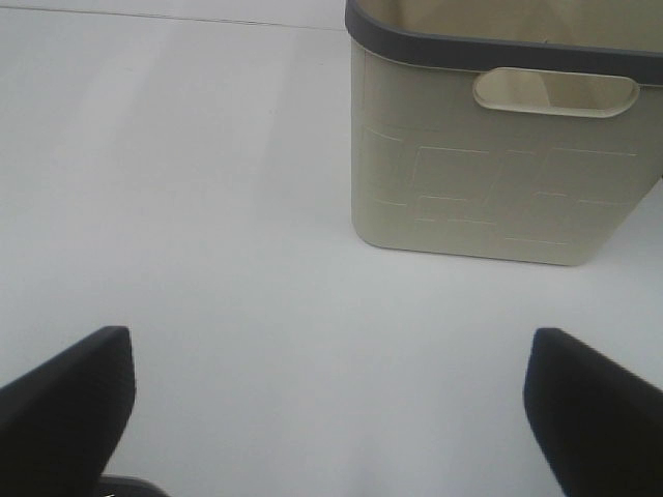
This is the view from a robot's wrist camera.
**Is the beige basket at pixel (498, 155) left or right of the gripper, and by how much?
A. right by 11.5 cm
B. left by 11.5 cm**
A. right by 11.5 cm

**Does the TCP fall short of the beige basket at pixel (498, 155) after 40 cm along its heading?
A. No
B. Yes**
A. No

